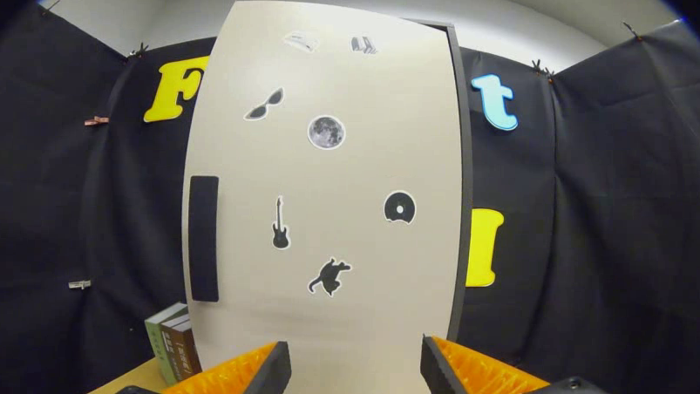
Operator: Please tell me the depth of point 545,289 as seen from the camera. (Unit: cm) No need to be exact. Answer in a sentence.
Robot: Relative to the camera, point 545,289 sits at a depth of 87 centimetres.
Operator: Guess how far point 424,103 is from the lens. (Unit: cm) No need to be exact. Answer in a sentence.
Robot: From where the picture was taken, point 424,103 is about 37 centimetres away.
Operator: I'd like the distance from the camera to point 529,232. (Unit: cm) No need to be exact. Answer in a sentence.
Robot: The depth of point 529,232 is 90 centimetres.
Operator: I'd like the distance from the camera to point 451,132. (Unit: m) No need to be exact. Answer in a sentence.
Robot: From the viewpoint of this photo, point 451,132 is 0.38 metres away.
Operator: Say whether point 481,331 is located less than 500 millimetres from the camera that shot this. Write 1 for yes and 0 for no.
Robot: 0
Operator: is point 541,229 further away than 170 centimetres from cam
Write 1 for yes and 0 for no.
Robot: 0
